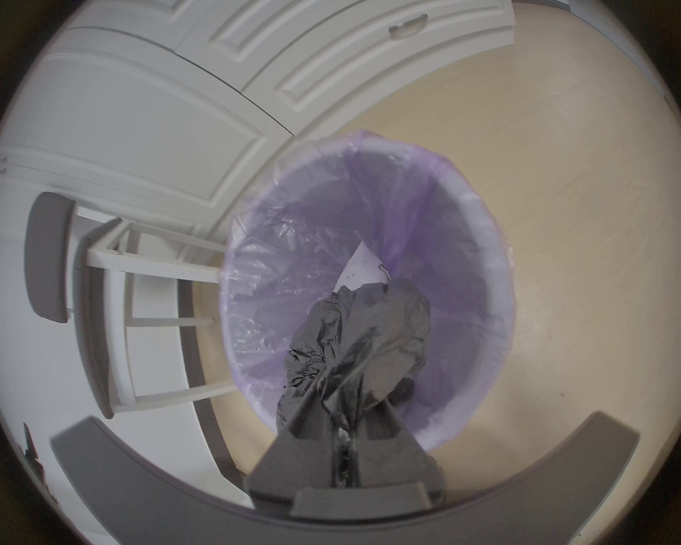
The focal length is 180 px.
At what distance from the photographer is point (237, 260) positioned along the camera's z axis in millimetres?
175

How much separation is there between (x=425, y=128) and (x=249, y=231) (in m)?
0.409

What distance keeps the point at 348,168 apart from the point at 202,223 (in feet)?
2.204

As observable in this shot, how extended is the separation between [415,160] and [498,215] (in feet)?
0.855

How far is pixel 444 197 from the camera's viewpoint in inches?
3.52

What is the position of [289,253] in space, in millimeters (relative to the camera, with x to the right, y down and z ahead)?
(-56, -21, 197)

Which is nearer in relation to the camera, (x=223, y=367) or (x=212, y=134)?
(x=212, y=134)

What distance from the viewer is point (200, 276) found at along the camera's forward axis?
29.1 cm

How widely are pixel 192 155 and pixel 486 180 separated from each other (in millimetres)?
656

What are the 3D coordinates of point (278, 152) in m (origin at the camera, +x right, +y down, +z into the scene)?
(-0.176, -0.341, 0.448)

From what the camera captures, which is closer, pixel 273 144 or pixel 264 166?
pixel 273 144

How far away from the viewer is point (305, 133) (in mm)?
425

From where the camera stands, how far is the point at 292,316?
0.197 metres

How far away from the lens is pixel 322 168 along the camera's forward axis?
0.438 feet

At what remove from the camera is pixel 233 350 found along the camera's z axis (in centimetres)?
15.6

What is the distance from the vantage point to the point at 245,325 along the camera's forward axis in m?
0.171

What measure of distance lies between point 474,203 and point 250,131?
515 millimetres

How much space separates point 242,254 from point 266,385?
129 mm

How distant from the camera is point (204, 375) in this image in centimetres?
72.7

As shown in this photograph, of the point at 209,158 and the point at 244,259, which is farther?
the point at 209,158

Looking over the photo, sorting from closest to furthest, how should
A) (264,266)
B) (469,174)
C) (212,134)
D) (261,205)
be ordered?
(261,205) → (264,266) → (469,174) → (212,134)

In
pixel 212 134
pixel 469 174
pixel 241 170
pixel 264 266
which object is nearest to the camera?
pixel 264 266

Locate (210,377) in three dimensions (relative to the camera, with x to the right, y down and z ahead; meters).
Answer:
(-0.635, 0.508, 0.703)
